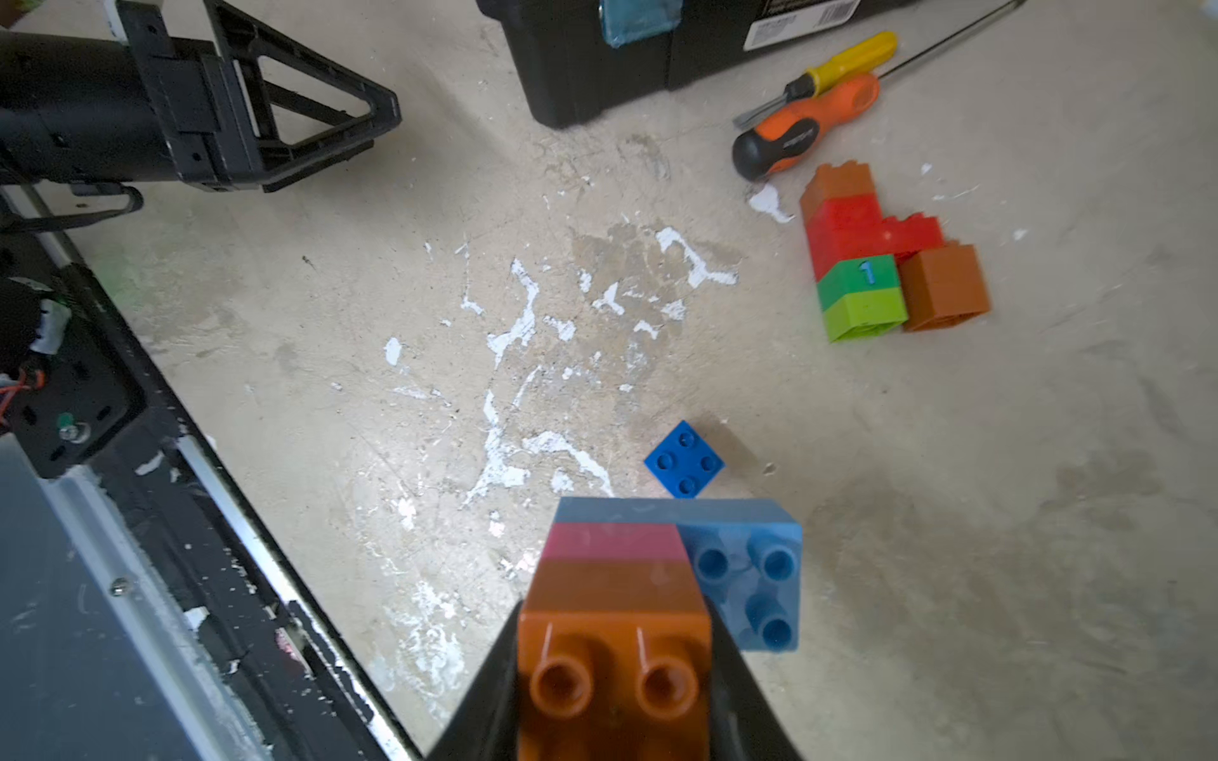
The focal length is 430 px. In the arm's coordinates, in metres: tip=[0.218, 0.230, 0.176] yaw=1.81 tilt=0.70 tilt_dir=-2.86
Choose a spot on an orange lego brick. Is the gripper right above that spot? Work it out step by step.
Orange lego brick: pixel (613, 651)
Where the gripper would land: (608, 623)
Offset right in the picture ≈ 0.002 m
Offset up in the picture ≈ 0.004 m
Picture right, in the arm's axes = (cos(yaw), sin(yaw)) = (cos(1.81), sin(1.81)) = (-0.237, 0.972)
Picture up, in the arm's axes = (-sin(yaw), cos(yaw)) = (-0.972, -0.237)
Move = offset right × picture right + offset up × picture up = 0.002 × (-0.237, 0.972) + 0.004 × (-0.972, -0.237) = (-0.004, 0.001) m
New position = tip + move = (0.218, 0.230) + (-0.004, 0.001) = (0.214, 0.231) m
Distance to move = √((-0.004)² + 0.001²) = 0.004 m
Lined up (within 0.02 m)? 0.004 < 0.02, so yes
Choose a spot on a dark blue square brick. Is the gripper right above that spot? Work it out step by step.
Dark blue square brick: pixel (685, 460)
Where the gripper would land: (608, 623)
Offset right in the picture ≈ 0.037 m
Offset up in the picture ≈ 0.041 m
Picture right, in the arm's axes = (cos(yaw), sin(yaw)) = (cos(1.81), sin(1.81)) = (-0.237, 0.972)
Picture up, in the arm's axes = (-sin(yaw), cos(yaw)) = (-0.972, -0.237)
Move = offset right × picture right + offset up × picture up = 0.037 × (-0.237, 0.972) + 0.041 × (-0.972, -0.237) = (-0.049, 0.026) m
New position = tip + move = (0.218, 0.230) + (-0.049, 0.026) = (0.169, 0.256) m
Distance to move = √((-0.049)² + 0.026²) = 0.055 m
Lined up (within 0.02 m)? 0.055 ≥ 0.02, so no
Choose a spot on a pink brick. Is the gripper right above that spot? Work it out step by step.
Pink brick: pixel (613, 543)
Where the gripper would land: (608, 623)
Offset right in the picture ≈ 0.002 m
Offset up in the picture ≈ 0.016 m
Picture right, in the arm's axes = (cos(yaw), sin(yaw)) = (cos(1.81), sin(1.81)) = (-0.237, 0.972)
Picture up, in the arm's axes = (-sin(yaw), cos(yaw)) = (-0.972, -0.237)
Move = offset right × picture right + offset up × picture up = 0.002 × (-0.237, 0.972) + 0.016 × (-0.972, -0.237) = (-0.016, -0.002) m
New position = tip + move = (0.218, 0.230) + (-0.016, -0.002) = (0.202, 0.228) m
Distance to move = √((-0.016)² + (-0.002)²) = 0.016 m
Lined up (within 0.02 m)? 0.016 < 0.02, so yes
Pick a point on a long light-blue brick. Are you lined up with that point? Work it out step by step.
Long light-blue brick: pixel (744, 572)
Where the gripper would land: (608, 623)
Offset right in the picture ≈ 0.034 m
Offset up in the picture ≈ 0.008 m
Picture right, in the arm's axes = (cos(yaw), sin(yaw)) = (cos(1.81), sin(1.81)) = (-0.237, 0.972)
Picture up, in the arm's axes = (-sin(yaw), cos(yaw)) = (-0.972, -0.237)
Move = offset right × picture right + offset up × picture up = 0.034 × (-0.237, 0.972) + 0.008 × (-0.972, -0.237) = (-0.016, 0.031) m
New position = tip + move = (0.218, 0.230) + (-0.016, 0.031) = (0.202, 0.261) m
Distance to move = √((-0.016)² + 0.031²) = 0.035 m
Lined up (within 0.02 m)? 0.035 ≥ 0.02, so no
